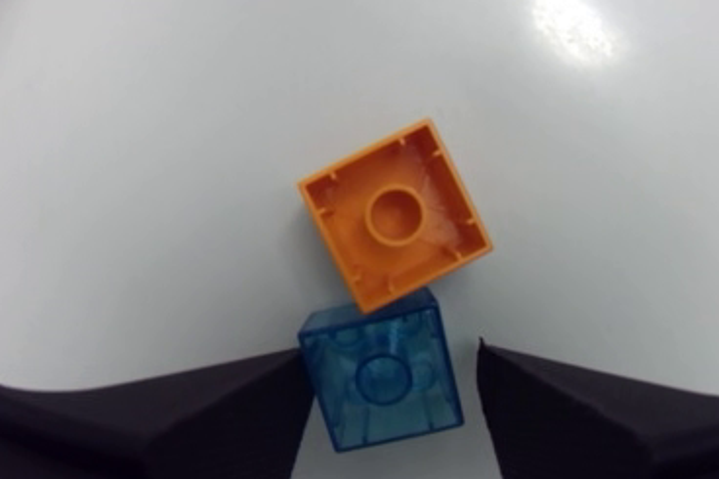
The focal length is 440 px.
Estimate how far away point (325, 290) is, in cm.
11.6
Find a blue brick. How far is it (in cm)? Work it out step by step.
Position in the image: (378, 356)
Endpoints: (313, 386), (448, 355)
Apparent size = √((448 - 313)² + (386 - 355)²) = 139 px
Real size ≈ 3.2 cm
Depth = focal length × real size / apparent size = 440 × 3.2 / 139 = 10.1 cm
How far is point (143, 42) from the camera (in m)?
0.108
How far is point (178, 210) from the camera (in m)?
0.112
